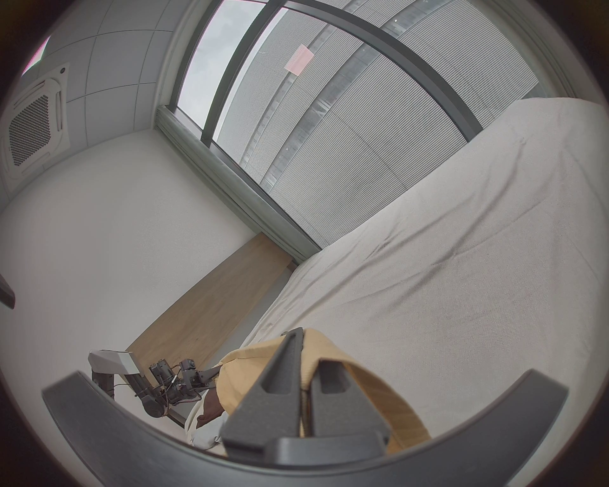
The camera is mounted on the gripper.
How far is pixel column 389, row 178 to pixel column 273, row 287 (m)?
My estimate is 1.171 m.
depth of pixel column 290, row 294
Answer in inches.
38.3 in from the camera.
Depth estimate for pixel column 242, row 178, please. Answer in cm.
Around 138.3 cm.
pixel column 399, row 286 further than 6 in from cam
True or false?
true
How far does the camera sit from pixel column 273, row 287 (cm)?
Maybe 133.1 cm.
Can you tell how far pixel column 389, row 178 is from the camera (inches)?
36.7 in.
